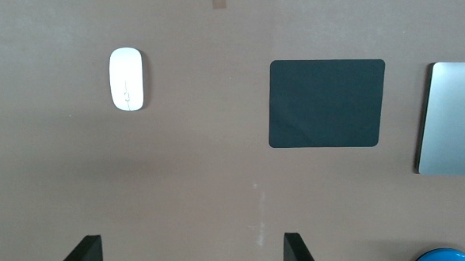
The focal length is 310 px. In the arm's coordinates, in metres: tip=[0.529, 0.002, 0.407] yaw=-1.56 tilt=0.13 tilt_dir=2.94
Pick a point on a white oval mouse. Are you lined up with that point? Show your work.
White oval mouse: at (126, 65)
Where the gripper would land: (214, 109)
Error right in the image ≈ -0.156 m
Error up in the image ≈ 0.085 m
Image right, in the arm's axes = (cos(yaw), sin(yaw)) = (cos(-1.56), sin(-1.56)) = (0.011, -1.000)
Image up, in the arm's axes = (-sin(yaw), cos(yaw)) = (1.000, 0.011)
Move = error right * image right + error up * image up = -0.156 * (0.011, -1.000) + 0.085 * (1.000, 0.011) = (0.083, 0.157) m
New position = tip + move = (0.529, 0.002) + (0.083, 0.157) = (0.612, 0.159) m
Length of the move = sqrt(0.083^2 + 0.157^2) = 0.178 m
Lined up (within 0.02 m)? 0.178 >= 0.02, so no
